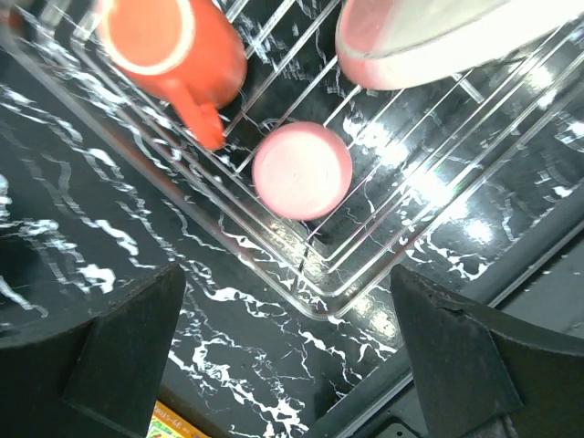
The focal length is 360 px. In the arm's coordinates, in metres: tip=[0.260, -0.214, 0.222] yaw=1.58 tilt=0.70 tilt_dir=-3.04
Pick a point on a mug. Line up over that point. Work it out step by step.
Mug: at (177, 47)
Where the gripper would land: (307, 206)
Error right in the picture ≈ -0.074 m
Error up in the picture ≈ 0.110 m
Picture right, in the arm's axes = (cos(yaw), sin(yaw)) = (cos(1.58), sin(1.58)) = (-0.009, 1.000)
Picture up, in the arm's axes = (-sin(yaw), cos(yaw)) = (-1.000, -0.009)
Move = error right × picture right + error up × picture up = -0.074 × (-0.009, 1.000) + 0.110 × (-1.000, -0.009) = (-0.109, -0.075) m
Target = tip + move = (0.260, -0.214) + (-0.109, -0.075) = (0.151, -0.289) m
Length of the move = √((-0.109)² + (-0.075)²) = 0.132 m
Lined up before moving (within 0.02 m)? 0.132 ≥ 0.02, so no
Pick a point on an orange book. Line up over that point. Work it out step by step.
Orange book: at (167, 424)
Where the gripper would land: (307, 206)
Error right in the picture ≈ -0.150 m
Error up in the picture ≈ -0.248 m
Picture right, in the arm's axes = (cos(yaw), sin(yaw)) = (cos(1.58), sin(1.58)) = (-0.009, 1.000)
Picture up, in the arm's axes = (-sin(yaw), cos(yaw)) = (-1.000, -0.009)
Move = error right × picture right + error up × picture up = -0.150 × (-0.009, 1.000) + (-0.248) × (-1.000, -0.009) = (0.249, -0.148) m
Target = tip + move = (0.260, -0.214) + (0.249, -0.148) = (0.509, -0.362) m
Length of the move = √(0.249² + (-0.148)²) = 0.290 m
Lined up before moving (within 0.02 m)? 0.290 ≥ 0.02, so no
